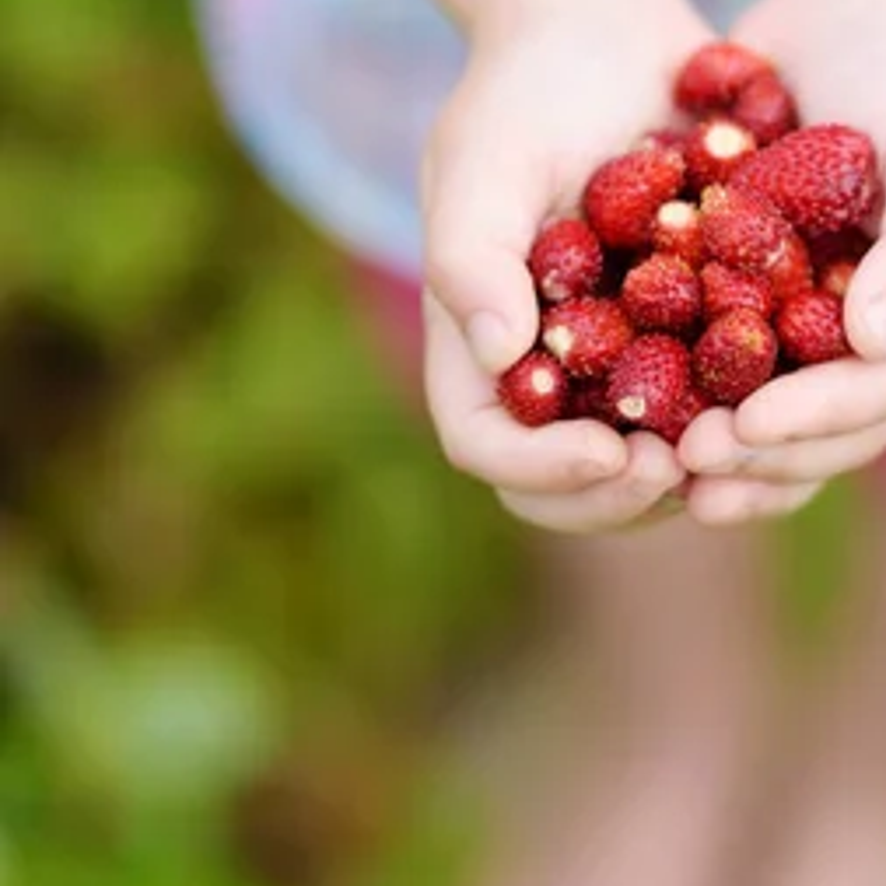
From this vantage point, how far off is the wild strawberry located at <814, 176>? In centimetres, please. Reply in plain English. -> The wild strawberry located at <814, 176> is at a depth of 60.2 centimetres.
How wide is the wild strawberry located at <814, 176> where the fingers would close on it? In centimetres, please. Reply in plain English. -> From the image, the width of the wild strawberry located at <814, 176> is estimated at 1.6 centimetres.
